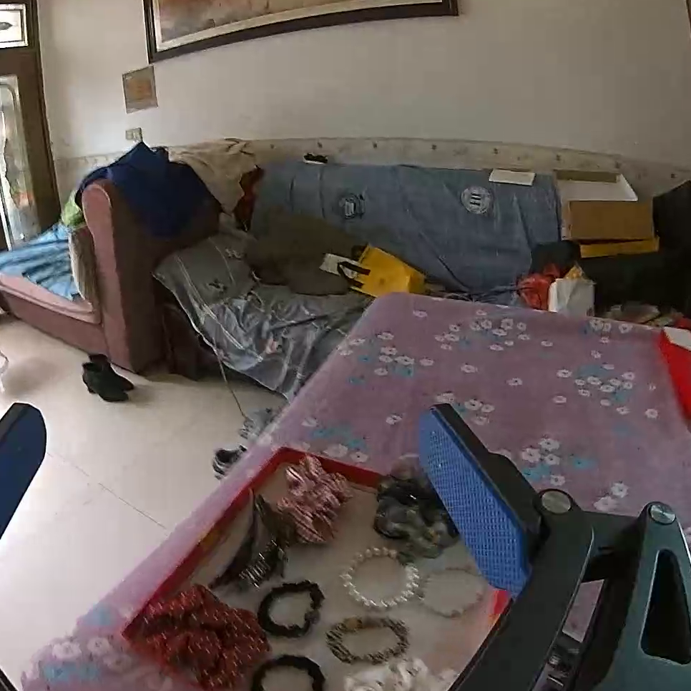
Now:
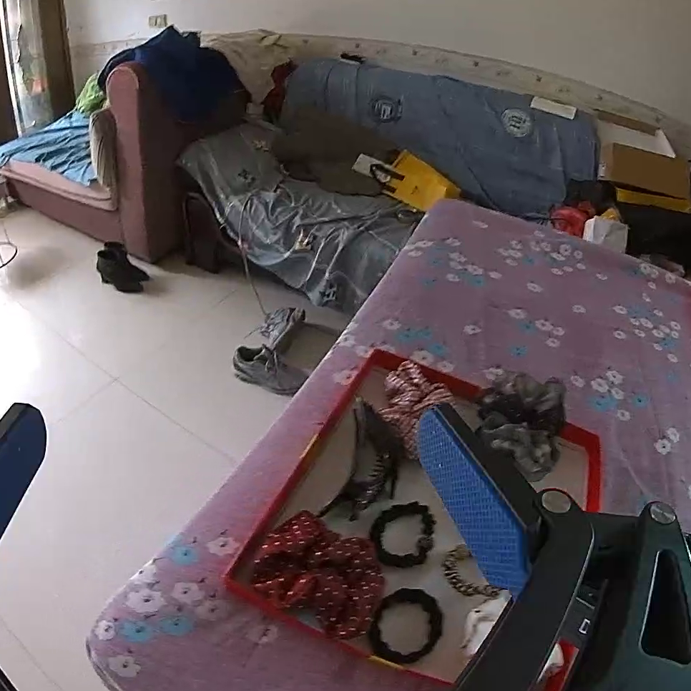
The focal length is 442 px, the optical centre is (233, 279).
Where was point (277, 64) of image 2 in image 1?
[245, 172]
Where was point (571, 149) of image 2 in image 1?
[533, 216]
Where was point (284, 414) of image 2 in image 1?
[201, 504]
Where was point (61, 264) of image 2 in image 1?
[50, 375]
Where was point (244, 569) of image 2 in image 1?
[140, 628]
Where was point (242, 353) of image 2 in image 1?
[220, 455]
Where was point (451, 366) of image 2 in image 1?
[364, 456]
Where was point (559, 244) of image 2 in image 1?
[501, 320]
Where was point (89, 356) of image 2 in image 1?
[76, 462]
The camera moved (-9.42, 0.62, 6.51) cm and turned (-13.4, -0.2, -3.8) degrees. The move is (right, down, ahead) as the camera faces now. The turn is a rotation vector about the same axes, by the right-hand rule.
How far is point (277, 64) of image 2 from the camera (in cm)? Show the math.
Match in image 1: (245, 172)
Lens distortion: too large to triangulate
Estimated depth ≈ 197.4 cm
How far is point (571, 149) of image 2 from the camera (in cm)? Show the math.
Match in image 1: (533, 216)
Lens distortion: too large to triangulate
Estimated depth ≈ 125.3 cm
